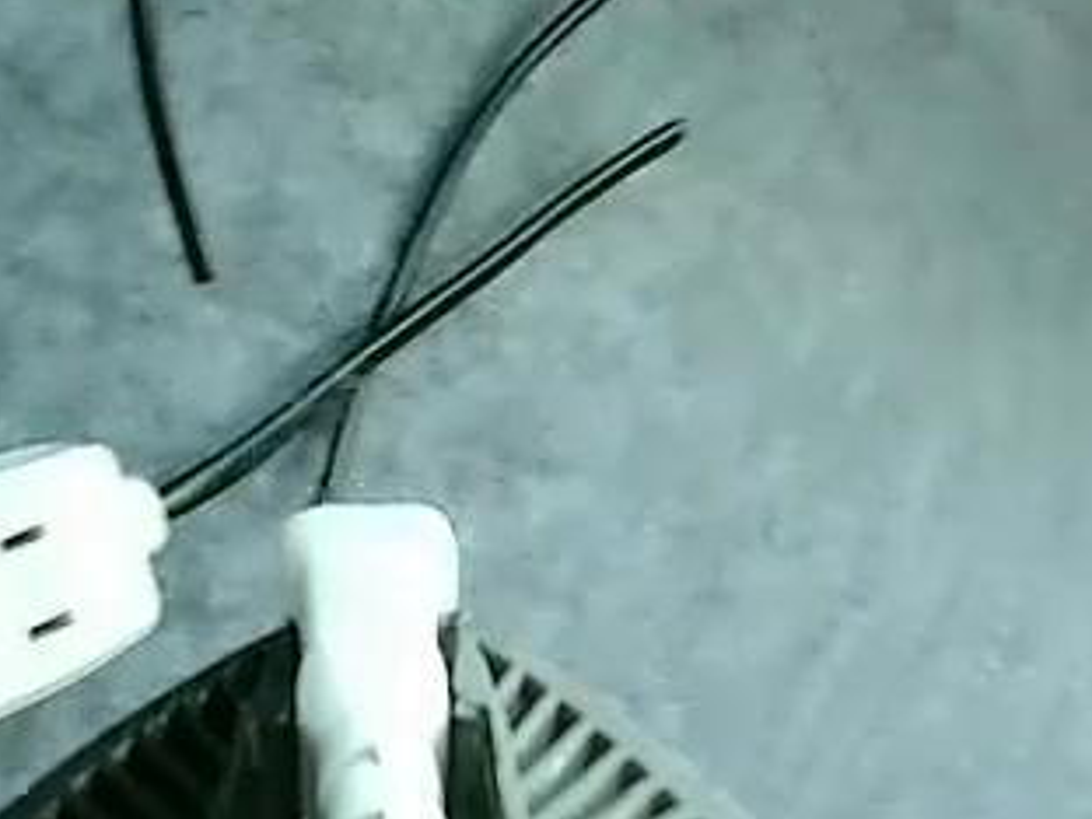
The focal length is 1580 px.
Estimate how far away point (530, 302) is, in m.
0.29
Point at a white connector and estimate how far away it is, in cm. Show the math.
Position in the image: (355, 684)
Edges: (302, 733), (446, 733)
Apparent span = 446 - 302 = 144 px
Physical span: about 1.1 cm
Depth = focal length * physical span / apparent span = 1580 * 1.1 / 144 = 12.1 cm
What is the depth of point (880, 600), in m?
0.38
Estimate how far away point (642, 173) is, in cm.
31.3
